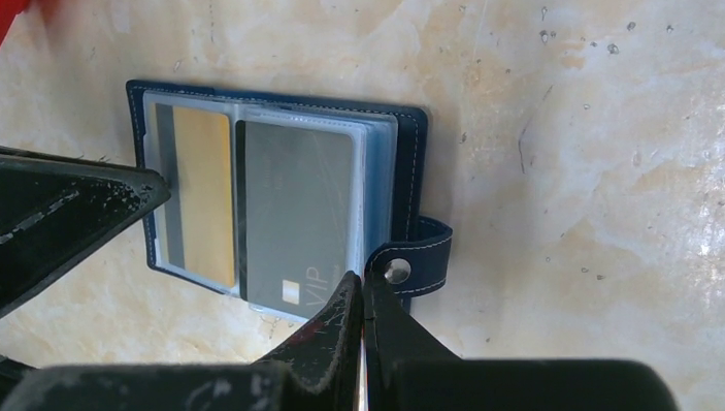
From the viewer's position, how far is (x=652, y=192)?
14.0 cm

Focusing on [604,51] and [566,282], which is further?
[566,282]

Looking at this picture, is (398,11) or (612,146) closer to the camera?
(612,146)

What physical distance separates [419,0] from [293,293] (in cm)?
13.1

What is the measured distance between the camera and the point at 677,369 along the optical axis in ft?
0.49

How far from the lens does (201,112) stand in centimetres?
20.5

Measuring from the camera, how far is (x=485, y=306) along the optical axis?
176 mm

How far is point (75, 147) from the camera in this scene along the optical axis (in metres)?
0.27

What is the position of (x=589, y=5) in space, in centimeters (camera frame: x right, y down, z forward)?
(7.1, -6.2, 13.6)

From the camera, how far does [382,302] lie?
0.11 metres

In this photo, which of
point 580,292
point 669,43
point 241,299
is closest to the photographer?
point 669,43

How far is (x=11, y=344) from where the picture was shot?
14.78 inches

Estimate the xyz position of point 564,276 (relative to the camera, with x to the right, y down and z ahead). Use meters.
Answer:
(0.074, 0.026, 0.159)

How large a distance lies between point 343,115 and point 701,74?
0.386ft

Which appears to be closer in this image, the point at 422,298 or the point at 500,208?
the point at 500,208

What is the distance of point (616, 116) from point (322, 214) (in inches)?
4.41

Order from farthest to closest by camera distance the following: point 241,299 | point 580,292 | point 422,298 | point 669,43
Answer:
1. point 241,299
2. point 422,298
3. point 580,292
4. point 669,43

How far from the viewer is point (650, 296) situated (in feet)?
0.48

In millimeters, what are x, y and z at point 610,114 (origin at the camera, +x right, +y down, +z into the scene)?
(80, -29, 141)

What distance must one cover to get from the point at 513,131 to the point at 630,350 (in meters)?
0.09

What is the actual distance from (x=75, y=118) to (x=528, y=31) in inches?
9.79

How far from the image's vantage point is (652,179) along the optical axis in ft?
0.46

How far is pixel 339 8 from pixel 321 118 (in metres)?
0.04
